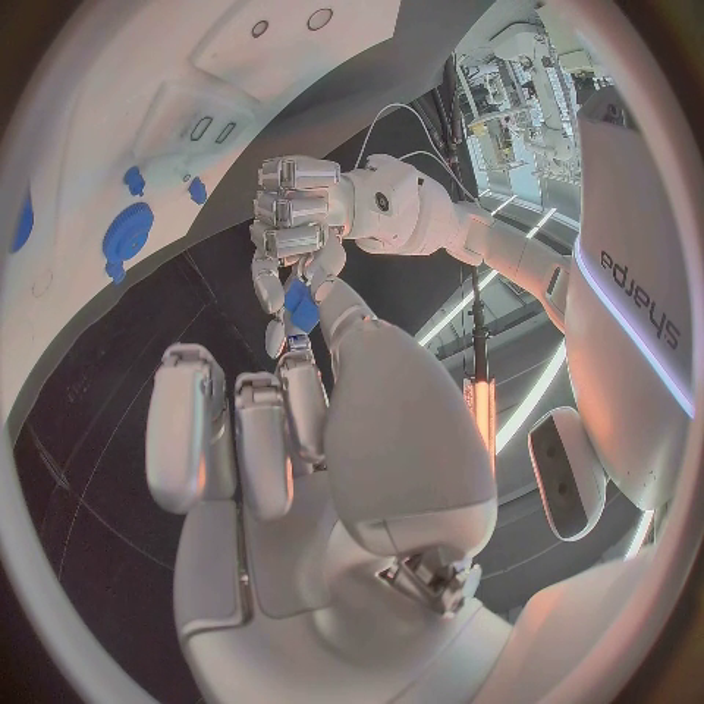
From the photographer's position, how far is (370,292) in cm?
111.0

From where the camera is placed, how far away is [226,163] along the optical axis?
0.627 feet

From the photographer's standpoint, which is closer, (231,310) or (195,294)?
(195,294)

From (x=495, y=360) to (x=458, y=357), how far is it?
1.930ft

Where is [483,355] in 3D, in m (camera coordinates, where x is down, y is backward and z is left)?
(0.012, -0.573, -0.465)

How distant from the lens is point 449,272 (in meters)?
1.25

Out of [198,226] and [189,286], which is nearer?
[198,226]

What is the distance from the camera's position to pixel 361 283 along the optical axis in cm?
107.2

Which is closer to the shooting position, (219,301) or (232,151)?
(232,151)

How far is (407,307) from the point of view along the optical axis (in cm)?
123.3

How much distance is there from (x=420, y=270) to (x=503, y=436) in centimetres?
117.3

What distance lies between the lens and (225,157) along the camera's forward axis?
0.18 m

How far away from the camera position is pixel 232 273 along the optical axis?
80.5 cm

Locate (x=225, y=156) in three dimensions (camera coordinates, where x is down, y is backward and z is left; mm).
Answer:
(-196, -173, 151)

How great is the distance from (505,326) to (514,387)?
2.900 ft

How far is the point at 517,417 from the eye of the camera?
1.16 meters

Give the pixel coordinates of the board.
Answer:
(176, 118)

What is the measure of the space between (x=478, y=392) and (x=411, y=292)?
2.510ft
